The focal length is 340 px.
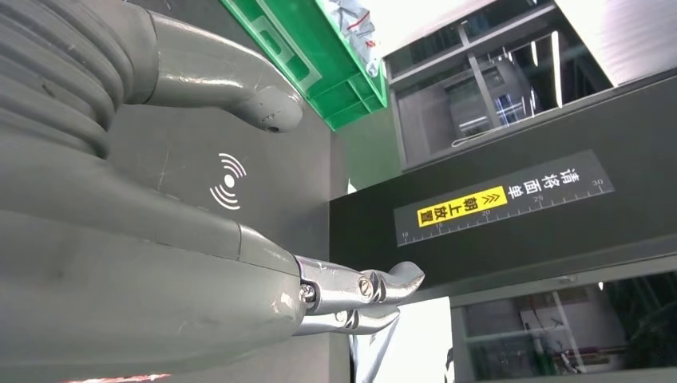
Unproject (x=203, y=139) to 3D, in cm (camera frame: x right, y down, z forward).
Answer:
(-10.7, -4.5, 27.1)

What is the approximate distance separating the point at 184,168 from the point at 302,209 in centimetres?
13.8

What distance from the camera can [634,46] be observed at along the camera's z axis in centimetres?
210.9

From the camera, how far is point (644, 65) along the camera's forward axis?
2.03 meters

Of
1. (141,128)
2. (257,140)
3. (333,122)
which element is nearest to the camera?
(141,128)

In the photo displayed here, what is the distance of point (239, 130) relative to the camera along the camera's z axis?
12.36 inches

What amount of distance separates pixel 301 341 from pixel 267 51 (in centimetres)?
34.9

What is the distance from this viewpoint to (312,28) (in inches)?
16.62

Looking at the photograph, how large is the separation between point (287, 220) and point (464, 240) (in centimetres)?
16.3

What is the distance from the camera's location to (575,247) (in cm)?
25.6

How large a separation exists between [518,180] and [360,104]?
25.0cm

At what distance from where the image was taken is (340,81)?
0.46 meters

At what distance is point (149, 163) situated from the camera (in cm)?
22.1

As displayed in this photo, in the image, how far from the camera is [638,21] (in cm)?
215.8

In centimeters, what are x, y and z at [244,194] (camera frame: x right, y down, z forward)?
(-8.0, -0.1, 29.1)

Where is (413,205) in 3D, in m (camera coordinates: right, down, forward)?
(0.075, 0.010, 0.351)

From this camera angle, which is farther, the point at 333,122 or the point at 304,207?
the point at 333,122

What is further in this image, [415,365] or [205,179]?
[415,365]

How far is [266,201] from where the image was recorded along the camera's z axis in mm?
313

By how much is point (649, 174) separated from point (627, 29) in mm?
2714

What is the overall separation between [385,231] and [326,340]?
0.12 meters

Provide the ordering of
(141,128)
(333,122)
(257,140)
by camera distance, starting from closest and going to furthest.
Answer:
(141,128) → (257,140) → (333,122)

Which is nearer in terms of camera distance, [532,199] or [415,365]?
[532,199]
